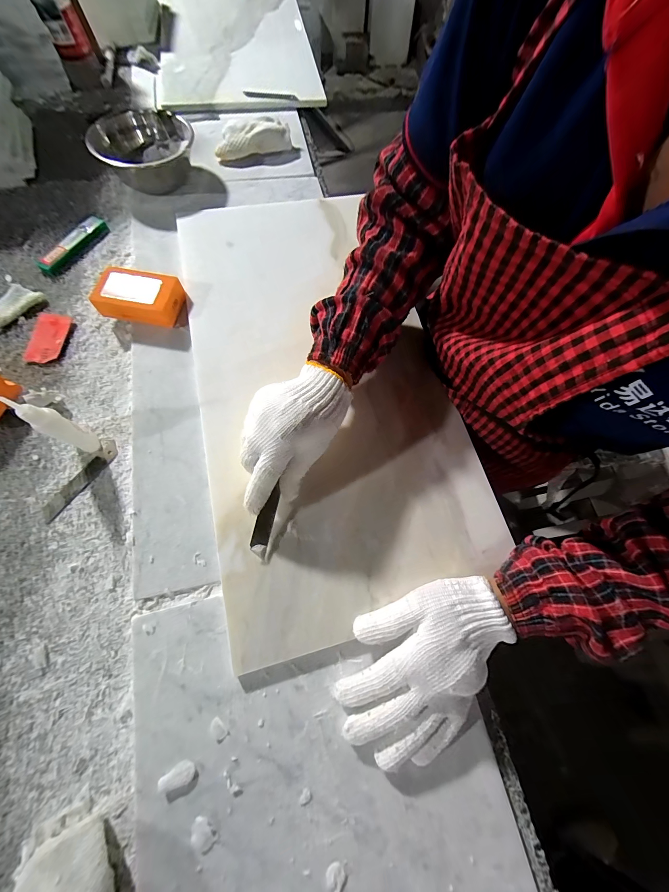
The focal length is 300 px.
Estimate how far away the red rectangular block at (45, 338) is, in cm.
38.8
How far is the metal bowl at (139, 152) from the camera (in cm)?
47.2
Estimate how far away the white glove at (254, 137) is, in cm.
51.1
